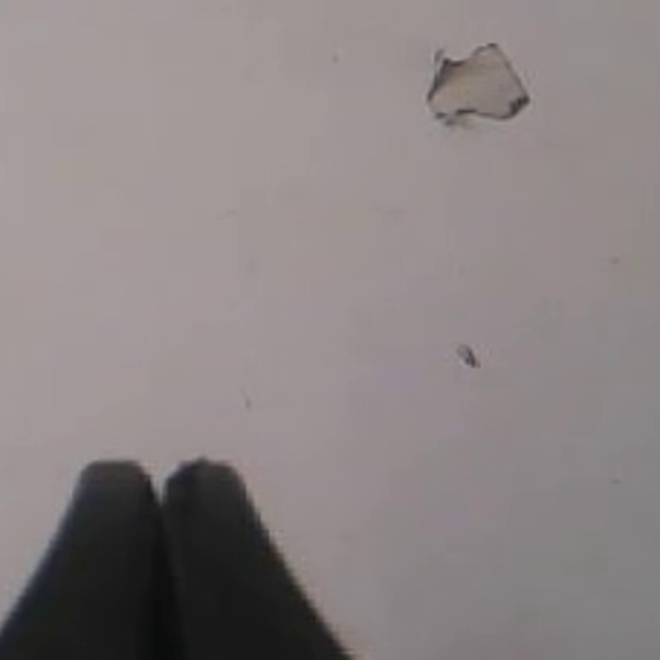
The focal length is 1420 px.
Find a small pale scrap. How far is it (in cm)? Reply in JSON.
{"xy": [476, 85], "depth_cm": 30.4}
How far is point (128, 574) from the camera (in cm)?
9.5
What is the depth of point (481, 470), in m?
0.243
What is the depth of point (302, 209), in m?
0.285
